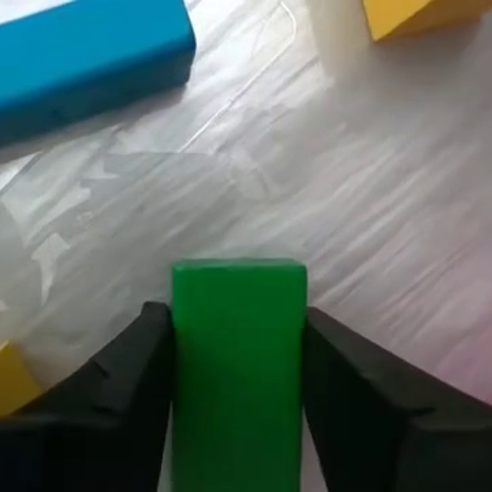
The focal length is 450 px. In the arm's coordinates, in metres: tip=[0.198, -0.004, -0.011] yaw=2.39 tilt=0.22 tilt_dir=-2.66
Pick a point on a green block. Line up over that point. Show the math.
Green block: at (239, 357)
Where the gripper would land: (235, 321)
Offset right in the picture: about -0.002 m
Offset up in the picture: about -0.002 m
Picture right, in the arm's axes = (cos(yaw), sin(yaw)) = (cos(2.39), sin(2.39)) = (-0.731, 0.683)
Picture up, in the arm's axes = (-sin(yaw), cos(yaw)) = (-0.683, -0.731)
Move = offset right * picture right + offset up * picture up = -0.002 * (-0.731, 0.683) + (-0.002) * (-0.683, -0.731) = (0.003, 0.000) m
New position = tip + move = (0.198, -0.004) + (0.003, 0.000) = (0.201, -0.004) m
Distance to move = sqrt(0.003^2 + 0.000^2) = 0.003 m
Lined up before moving (within 0.02 m)? 0.003 < 0.02, so yes
